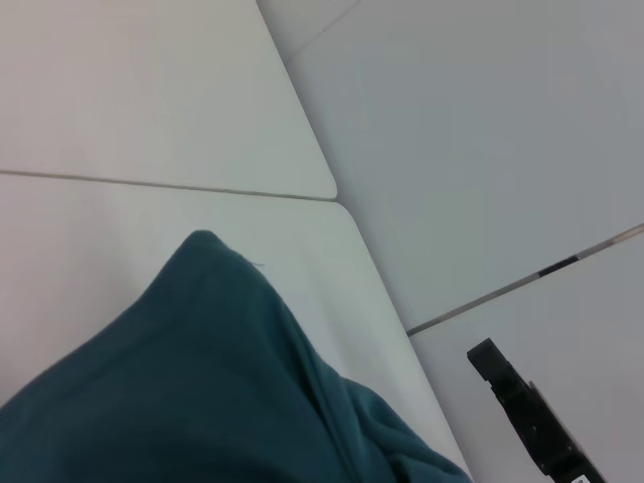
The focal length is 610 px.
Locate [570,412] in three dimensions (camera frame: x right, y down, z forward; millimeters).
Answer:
(253, 166, 614)

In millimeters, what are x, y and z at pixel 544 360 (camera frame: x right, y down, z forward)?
(232, 117, 625)

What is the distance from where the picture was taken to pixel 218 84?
2.096ft

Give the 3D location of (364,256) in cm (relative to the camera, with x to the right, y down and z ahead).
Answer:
(5.8, 1.3, 71.2)

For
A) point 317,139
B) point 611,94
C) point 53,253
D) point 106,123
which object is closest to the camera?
point 53,253

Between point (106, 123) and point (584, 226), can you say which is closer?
point (106, 123)

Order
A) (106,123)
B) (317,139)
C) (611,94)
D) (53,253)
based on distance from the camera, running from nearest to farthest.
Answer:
(53,253), (106,123), (611,94), (317,139)

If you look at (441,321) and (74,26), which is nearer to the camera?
(74,26)

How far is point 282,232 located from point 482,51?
0.285 meters

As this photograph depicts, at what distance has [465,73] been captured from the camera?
0.657 meters

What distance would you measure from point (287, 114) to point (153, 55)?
0.198 meters

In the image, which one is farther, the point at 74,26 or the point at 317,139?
the point at 317,139

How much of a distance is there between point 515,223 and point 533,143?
0.083 meters

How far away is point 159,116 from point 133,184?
0.090 meters

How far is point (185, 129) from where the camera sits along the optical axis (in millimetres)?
555

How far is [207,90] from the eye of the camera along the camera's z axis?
618 mm

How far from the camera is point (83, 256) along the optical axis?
40.2 cm

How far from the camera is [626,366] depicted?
23.00 inches

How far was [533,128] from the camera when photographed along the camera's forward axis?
62.0 centimetres

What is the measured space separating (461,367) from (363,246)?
175mm

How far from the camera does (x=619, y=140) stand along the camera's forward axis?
57.8cm

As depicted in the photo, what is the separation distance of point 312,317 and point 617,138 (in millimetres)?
330

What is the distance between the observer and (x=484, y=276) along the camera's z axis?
2.150ft
